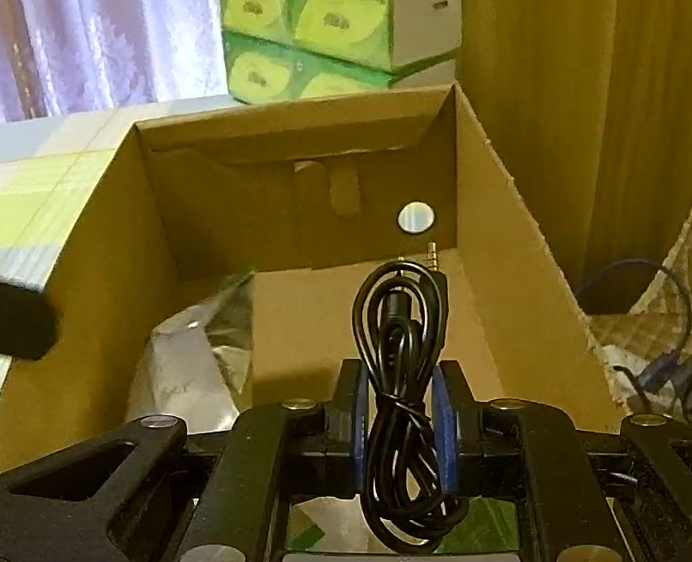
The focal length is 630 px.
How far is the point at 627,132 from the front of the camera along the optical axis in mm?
791

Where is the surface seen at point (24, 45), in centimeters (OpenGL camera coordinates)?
(-84.6, 58.4, -143.8)

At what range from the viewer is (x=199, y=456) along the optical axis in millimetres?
88

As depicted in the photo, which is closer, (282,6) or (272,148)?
(272,148)

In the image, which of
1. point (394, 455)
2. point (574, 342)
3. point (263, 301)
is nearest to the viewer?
point (394, 455)

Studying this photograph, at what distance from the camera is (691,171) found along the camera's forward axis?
2.734ft

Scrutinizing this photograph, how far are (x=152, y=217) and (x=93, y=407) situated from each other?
164 mm

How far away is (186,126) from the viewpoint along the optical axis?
0.392m

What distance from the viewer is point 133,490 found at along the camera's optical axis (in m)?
0.072

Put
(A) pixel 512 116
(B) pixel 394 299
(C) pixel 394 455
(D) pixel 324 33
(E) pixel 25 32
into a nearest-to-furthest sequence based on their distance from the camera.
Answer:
(C) pixel 394 455
(B) pixel 394 299
(D) pixel 324 33
(A) pixel 512 116
(E) pixel 25 32

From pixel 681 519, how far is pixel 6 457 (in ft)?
0.718

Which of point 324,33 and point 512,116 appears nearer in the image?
point 324,33

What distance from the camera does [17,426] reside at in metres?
0.218

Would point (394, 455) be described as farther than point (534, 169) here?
No

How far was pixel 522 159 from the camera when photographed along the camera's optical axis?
80.4cm

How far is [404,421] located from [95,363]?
0.220 m

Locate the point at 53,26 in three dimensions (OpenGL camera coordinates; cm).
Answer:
(-76.5, 63.2, -143.9)

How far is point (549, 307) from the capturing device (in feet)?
0.804

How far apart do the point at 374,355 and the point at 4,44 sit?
1.668 metres

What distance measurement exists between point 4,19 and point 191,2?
0.499 m

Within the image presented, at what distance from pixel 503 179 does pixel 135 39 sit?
1.488 m

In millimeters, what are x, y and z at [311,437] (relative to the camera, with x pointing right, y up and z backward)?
(-5, -24, -97)

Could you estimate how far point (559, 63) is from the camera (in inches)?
28.47
